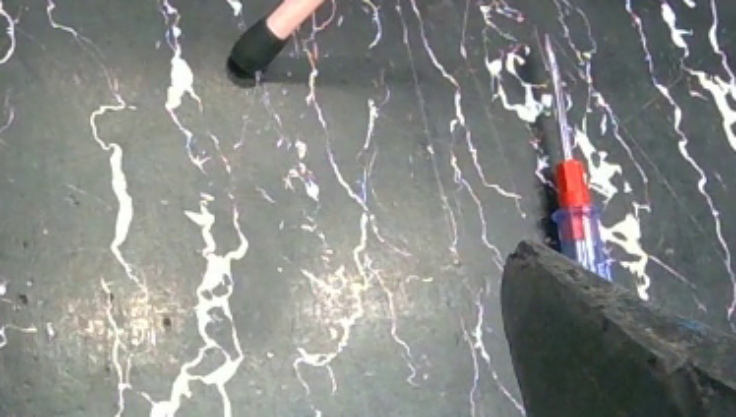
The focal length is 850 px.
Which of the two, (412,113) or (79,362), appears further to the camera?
(412,113)

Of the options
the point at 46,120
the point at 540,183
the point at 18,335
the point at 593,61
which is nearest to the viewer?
the point at 18,335

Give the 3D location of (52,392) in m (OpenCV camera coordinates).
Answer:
(-0.135, 0.078, 0.354)

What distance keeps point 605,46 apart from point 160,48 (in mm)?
257

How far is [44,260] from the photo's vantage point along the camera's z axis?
0.366m

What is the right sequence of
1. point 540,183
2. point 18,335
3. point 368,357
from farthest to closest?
point 540,183
point 368,357
point 18,335

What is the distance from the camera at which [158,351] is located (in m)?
0.373

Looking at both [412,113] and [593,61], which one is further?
[593,61]

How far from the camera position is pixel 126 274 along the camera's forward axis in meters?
0.377

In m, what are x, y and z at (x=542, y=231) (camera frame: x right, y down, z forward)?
(0.088, 0.011, 0.457)

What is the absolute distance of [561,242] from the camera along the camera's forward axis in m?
0.450

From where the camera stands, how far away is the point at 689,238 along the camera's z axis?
48.8 centimetres

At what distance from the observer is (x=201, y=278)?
1.276ft

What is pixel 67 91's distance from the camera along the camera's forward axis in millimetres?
389

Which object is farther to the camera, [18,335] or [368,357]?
[368,357]

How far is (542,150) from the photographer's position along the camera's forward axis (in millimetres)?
471

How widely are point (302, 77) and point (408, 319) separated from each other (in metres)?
0.132

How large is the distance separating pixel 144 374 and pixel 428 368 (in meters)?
0.133

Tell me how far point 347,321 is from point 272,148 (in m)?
0.091

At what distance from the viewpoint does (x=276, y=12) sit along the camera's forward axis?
0.401m

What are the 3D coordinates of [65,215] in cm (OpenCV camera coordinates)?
(-13.7, 0.3, 37.4)

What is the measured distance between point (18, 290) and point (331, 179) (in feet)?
0.515

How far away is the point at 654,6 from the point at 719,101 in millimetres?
67
